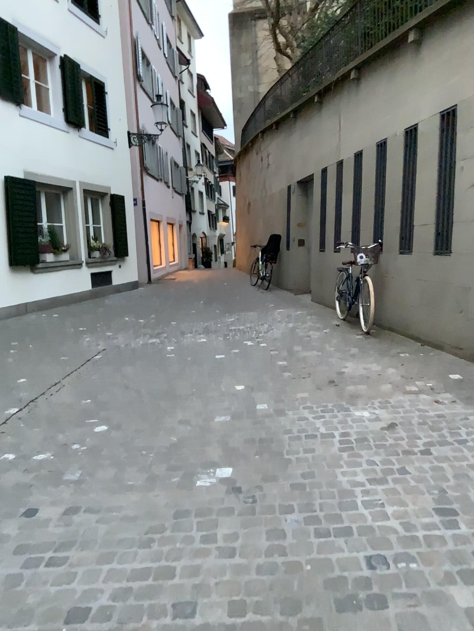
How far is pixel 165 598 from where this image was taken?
6.24 ft

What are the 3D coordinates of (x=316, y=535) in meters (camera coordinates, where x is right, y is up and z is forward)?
(0.34, -0.96, 2.21)

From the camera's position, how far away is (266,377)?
4.64 metres

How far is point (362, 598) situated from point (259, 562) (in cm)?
42

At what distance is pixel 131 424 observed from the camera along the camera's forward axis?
3.71 meters

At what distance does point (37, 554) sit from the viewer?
2211mm

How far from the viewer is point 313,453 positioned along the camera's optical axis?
3.02m

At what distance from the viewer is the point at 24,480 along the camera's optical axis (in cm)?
292

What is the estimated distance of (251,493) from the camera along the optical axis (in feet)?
8.57

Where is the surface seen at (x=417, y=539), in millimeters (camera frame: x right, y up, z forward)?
(735, -940, 2129)

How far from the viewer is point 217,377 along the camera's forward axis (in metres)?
4.76

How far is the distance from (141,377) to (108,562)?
2839 millimetres

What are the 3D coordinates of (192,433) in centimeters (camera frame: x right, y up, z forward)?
(-29, -83, 345)

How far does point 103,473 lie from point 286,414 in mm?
1348

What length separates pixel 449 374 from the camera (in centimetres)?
421

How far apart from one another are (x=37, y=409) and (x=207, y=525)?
2313 millimetres

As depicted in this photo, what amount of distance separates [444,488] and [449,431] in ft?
2.36
